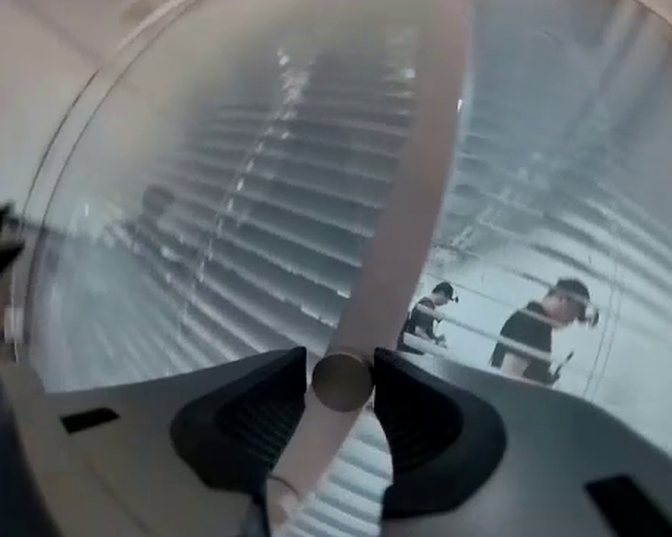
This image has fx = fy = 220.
Tell me the distance between the post @ (413,185) and the small round knob @ (342,380). In cm, please. 11.8 centimetres
What depth does the camera see the small round knob @ (342,380) at (cm)? 10.6 centimetres
depth check: the spot at pixel (291,282) vs the post @ (413,185), which is farther The spot at pixel (291,282)
What is the distance between the spot at pixel (291,282) and the spot at pixel (304,332), measured point to point (cm)? 3.7 centimetres
What distance separates the spot at pixel (304,332) from the camera (cm)? 15.4 centimetres
Between the spot at pixel (235,178) and the spot at pixel (238,297), what's the distance (cm)? 12.0 centimetres
how far away is the spot at pixel (455,324) from the spot at pixel (499,358)
In cm, please. 3.5 centimetres
What depth does the camera see the spot at pixel (235,178) at (cm)? 20.3 centimetres
